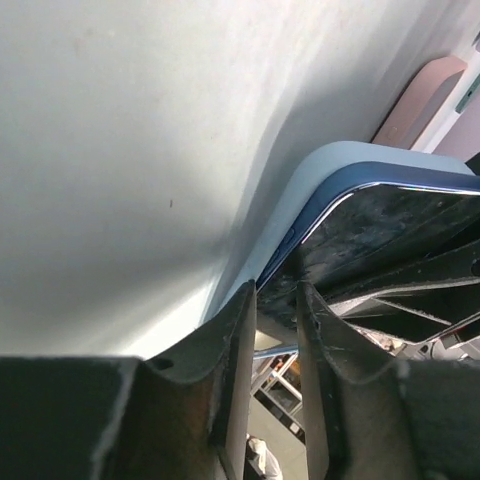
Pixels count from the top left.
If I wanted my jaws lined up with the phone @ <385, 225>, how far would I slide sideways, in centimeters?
right by 3.9 cm

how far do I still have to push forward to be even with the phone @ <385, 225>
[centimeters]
0.9 cm

